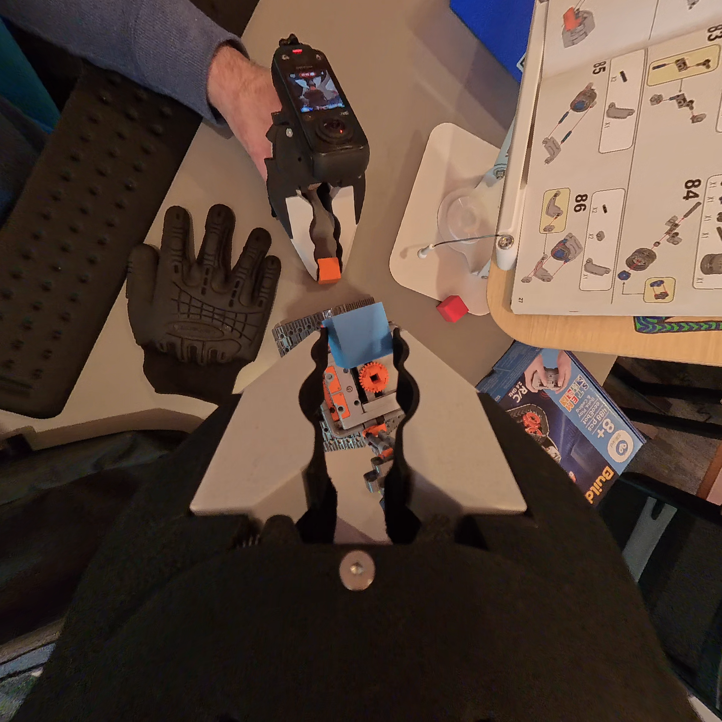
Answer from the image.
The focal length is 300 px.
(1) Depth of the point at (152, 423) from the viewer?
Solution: That's 35.0 centimeters.
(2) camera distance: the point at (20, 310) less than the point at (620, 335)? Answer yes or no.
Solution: No.
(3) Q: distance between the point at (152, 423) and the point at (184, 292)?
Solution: Straight line: 15.7 centimeters.
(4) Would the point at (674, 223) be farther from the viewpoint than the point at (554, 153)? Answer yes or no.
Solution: No.
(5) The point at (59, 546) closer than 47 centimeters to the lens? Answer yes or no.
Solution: Yes.
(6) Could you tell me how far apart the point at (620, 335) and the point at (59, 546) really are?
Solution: They're about 50.8 centimeters apart.
